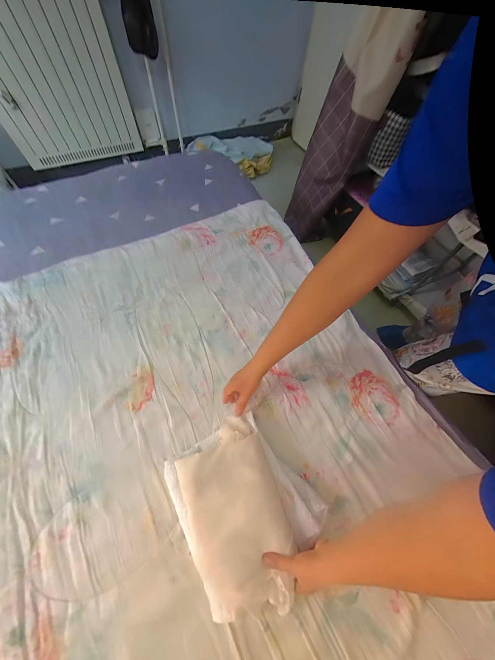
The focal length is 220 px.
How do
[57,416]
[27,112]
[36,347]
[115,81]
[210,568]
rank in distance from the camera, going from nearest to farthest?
[210,568] < [57,416] < [36,347] < [115,81] < [27,112]

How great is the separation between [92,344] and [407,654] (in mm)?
899

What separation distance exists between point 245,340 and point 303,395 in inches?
8.30

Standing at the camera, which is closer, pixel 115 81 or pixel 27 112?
pixel 115 81

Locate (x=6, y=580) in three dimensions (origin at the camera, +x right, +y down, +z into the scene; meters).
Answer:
(-0.429, 0.447, 0.400)

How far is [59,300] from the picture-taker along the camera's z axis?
0.658 m

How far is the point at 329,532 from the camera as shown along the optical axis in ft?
1.557

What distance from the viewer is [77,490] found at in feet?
1.516

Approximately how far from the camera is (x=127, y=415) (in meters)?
0.529

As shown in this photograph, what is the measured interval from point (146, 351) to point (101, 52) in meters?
1.324

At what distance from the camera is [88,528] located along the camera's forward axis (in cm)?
43.8

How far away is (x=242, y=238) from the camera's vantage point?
2.660ft

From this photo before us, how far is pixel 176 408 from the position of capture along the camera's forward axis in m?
0.542

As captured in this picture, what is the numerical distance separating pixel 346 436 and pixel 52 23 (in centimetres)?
193.7

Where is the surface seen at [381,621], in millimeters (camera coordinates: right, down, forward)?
(243, 529, 408)

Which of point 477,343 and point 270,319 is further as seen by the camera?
point 270,319

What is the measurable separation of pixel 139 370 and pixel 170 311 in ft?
0.615

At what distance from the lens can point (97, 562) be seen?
16.49 inches

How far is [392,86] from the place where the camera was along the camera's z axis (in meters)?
0.901

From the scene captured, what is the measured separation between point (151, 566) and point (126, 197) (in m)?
1.354

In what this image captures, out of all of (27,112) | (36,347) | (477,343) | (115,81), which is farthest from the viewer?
(27,112)

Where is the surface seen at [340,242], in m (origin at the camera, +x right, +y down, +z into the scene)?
(0.131, -0.123, 0.316)

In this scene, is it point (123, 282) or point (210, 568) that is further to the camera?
point (123, 282)
